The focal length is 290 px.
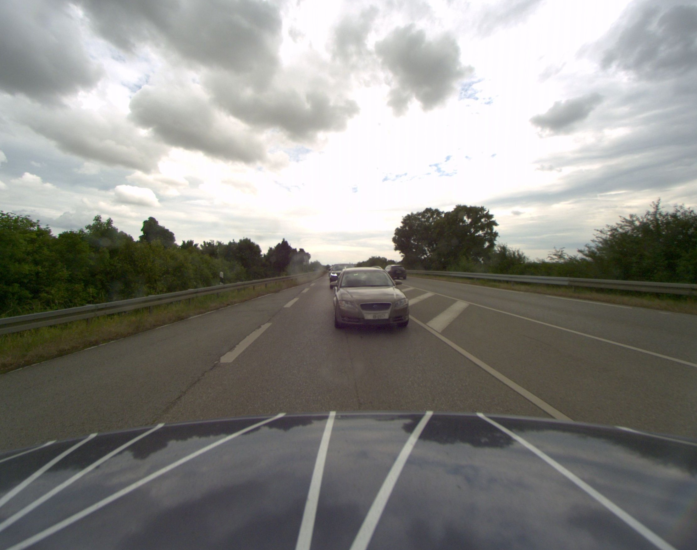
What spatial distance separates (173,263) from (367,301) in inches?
874

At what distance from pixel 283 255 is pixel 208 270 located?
2653 centimetres

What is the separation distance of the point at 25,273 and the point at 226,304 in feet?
31.2

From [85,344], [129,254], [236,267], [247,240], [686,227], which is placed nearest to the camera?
[85,344]

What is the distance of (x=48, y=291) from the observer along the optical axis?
41.5 ft

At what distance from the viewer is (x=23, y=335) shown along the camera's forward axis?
17.1ft

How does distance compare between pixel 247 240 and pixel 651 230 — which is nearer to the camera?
pixel 651 230

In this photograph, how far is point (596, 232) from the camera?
14201mm

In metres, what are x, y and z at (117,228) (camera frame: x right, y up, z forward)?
(-15.58, 3.11, 18.28)

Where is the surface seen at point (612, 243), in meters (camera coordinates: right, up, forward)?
(11.07, 1.32, 12.68)

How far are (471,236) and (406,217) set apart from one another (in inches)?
421

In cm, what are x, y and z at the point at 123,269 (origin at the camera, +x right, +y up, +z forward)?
(-1445, 33, 1750)

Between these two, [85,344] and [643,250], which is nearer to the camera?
[85,344]

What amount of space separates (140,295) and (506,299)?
69.8 ft

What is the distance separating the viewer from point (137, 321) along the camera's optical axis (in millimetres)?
7952

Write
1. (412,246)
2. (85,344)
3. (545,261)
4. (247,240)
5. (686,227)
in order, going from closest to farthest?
(85,344) → (686,227) → (545,261) → (412,246) → (247,240)

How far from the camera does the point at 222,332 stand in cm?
730

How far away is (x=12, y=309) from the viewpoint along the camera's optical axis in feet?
35.7

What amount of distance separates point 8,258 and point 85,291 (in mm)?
4592

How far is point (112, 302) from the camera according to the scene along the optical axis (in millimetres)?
16759

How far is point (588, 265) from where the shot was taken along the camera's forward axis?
1396 centimetres

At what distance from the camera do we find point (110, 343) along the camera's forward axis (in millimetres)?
6227

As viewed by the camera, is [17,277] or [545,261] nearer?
[17,277]
